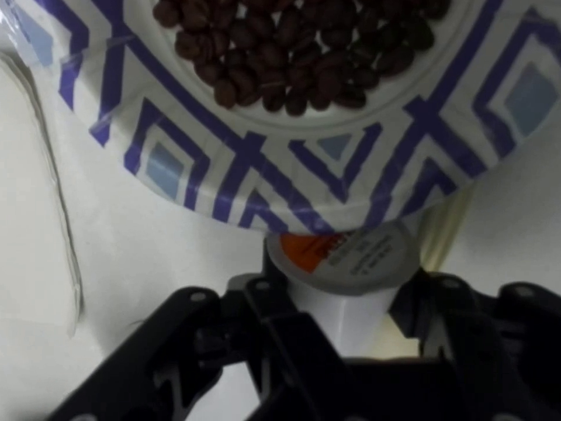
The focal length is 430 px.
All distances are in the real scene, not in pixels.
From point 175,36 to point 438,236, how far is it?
0.386 feet

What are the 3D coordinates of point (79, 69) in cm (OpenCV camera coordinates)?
(-5.5, -3.8, 11.4)

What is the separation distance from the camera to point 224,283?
18.8 centimetres

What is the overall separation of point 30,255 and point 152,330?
0.404 feet

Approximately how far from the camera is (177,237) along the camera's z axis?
7.10 inches

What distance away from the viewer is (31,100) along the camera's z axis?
6.25 inches

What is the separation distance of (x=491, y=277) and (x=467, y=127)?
8.0 centimetres

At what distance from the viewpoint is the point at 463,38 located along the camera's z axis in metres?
0.127

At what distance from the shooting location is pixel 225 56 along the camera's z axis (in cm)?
13.9

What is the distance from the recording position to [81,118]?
119 mm

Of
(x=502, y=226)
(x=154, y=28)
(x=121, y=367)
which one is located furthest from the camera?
(x=502, y=226)

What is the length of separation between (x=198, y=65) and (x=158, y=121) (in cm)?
2.5

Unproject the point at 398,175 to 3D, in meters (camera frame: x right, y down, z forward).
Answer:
(0.033, -0.010, 0.124)

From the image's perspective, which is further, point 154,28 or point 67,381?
point 67,381

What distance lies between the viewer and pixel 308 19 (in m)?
0.132

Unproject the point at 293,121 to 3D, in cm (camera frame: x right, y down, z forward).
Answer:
(0.4, -3.0, 14.6)

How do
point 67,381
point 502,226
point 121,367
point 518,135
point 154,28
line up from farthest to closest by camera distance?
point 67,381 > point 502,226 > point 154,28 > point 518,135 > point 121,367

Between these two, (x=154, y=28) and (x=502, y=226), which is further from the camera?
(x=502, y=226)

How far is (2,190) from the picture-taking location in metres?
0.178

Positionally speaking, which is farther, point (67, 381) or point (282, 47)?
point (67, 381)

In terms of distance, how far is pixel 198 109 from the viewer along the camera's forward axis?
0.458 ft

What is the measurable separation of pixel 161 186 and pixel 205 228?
2.07 inches

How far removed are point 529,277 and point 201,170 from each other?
5.20 inches
